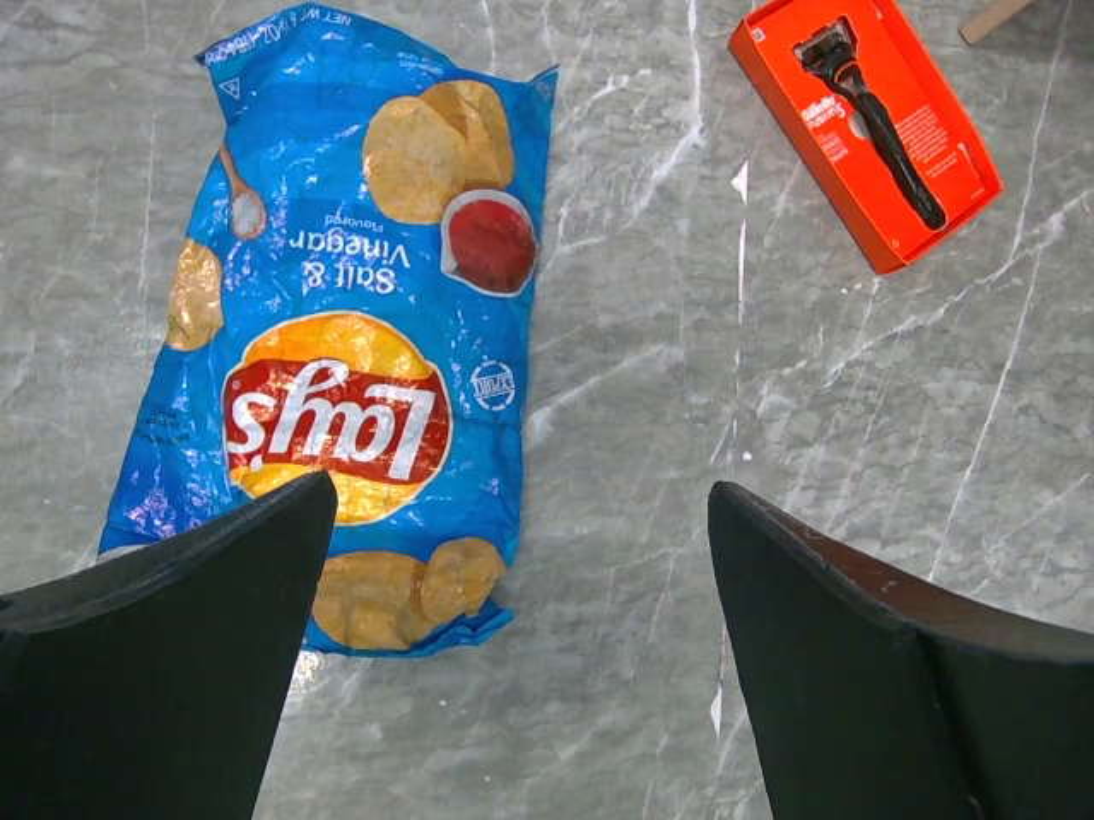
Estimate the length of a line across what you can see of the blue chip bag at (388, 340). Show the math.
True size ≈ 16.5 cm
Opposite edges: (171, 297), (528, 369)
Size in pixels = sqrt((528 - 171)^2 + (369 - 297)^2) = 364 px
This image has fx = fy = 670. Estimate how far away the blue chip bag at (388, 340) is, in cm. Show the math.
Distance = focal length * true size / size in pixels = 670 * 16.5 / 364 = 30.4 cm
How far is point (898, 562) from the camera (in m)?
0.393
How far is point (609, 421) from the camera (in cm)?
36.1
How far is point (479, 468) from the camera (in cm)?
31.4
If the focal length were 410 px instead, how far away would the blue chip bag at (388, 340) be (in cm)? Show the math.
Distance = focal length * true size / size in pixels = 410 * 16.5 / 364 = 18.6 cm
